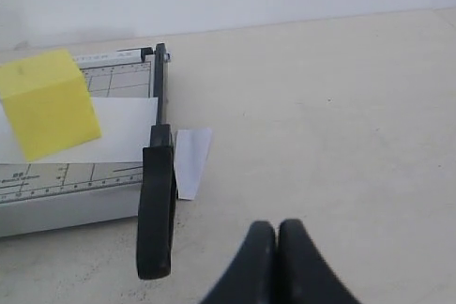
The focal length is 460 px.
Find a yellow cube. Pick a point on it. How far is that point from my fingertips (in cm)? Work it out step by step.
Where the fingertips would meet: at (277, 252), depth ≈ 12.0 cm
Yellow cube: at (45, 103), depth ≈ 35.7 cm
Forward = object depth - fingertip depth = 35.7 - 12.0 = 23.7 cm
Right of the fingertips ≈ -17.8 cm
Down from the fingertips ≈ -5.2 cm
Straight-line distance = √(forward² + right² + down²) = √(23.7² + (-17.8)² + (-5.2)²) = 30.1 cm
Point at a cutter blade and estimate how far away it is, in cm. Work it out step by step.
Pixel: (158, 187)
Edges: (143, 160), (173, 163)
Size in pixels = √((173 - 143)² + (163 - 160)²) = 30 px
Actual size ≈ 2.0 cm
Distance from the camera = focal length × actual size / size in pixels = 460 × 2.0 / 30 = 30.7 cm
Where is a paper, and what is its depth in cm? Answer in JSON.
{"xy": [121, 128], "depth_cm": 40.6}
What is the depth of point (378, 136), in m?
0.44
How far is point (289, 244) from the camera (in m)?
0.10
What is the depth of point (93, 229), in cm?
36.0
